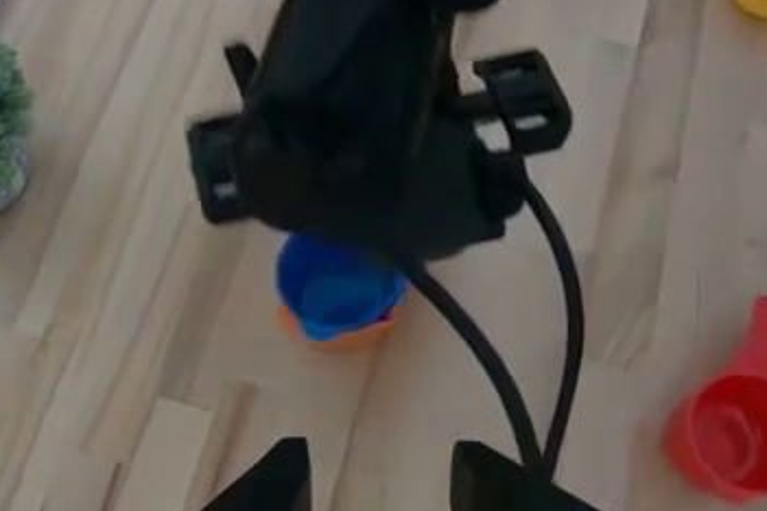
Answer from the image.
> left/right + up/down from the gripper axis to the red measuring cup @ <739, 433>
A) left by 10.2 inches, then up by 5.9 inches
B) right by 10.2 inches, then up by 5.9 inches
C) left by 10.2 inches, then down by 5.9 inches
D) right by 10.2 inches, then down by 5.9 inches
D
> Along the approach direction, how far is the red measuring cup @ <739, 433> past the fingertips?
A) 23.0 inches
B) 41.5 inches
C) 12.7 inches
C
